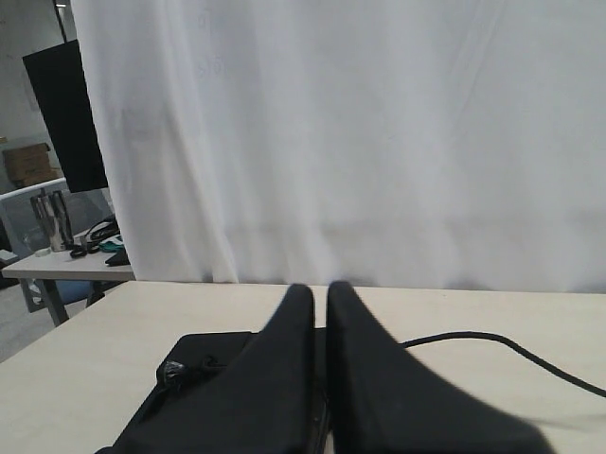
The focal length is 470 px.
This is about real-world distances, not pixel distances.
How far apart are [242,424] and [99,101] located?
95.1 cm

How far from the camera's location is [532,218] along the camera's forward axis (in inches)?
26.37

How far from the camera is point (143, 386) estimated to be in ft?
2.102

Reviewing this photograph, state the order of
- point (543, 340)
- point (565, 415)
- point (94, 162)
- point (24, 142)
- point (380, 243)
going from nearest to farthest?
1. point (565, 415)
2. point (543, 340)
3. point (380, 243)
4. point (94, 162)
5. point (24, 142)

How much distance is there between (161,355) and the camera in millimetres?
711

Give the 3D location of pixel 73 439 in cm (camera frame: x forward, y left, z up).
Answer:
(56.1, 27.3, -27.6)

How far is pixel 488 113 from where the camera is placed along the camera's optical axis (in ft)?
2.125

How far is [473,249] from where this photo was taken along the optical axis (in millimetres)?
717

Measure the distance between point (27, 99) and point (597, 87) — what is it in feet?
13.860

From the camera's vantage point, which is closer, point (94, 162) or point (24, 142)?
point (94, 162)

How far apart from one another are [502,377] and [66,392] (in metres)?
0.573

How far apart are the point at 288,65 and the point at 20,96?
391.7 centimetres

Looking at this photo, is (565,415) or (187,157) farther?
(187,157)

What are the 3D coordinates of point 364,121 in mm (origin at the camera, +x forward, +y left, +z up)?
(714, -95, 133)

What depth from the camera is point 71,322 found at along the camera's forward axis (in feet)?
2.883

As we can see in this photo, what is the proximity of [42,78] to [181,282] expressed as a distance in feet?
2.322

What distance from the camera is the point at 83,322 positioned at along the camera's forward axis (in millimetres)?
870

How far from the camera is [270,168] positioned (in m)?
0.801

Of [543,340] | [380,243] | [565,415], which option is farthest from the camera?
[380,243]

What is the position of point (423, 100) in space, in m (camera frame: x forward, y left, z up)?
(0.673, -0.175, 0.155)

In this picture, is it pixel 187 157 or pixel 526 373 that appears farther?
pixel 187 157

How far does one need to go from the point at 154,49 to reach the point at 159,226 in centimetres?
33.8

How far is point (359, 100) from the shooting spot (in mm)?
706
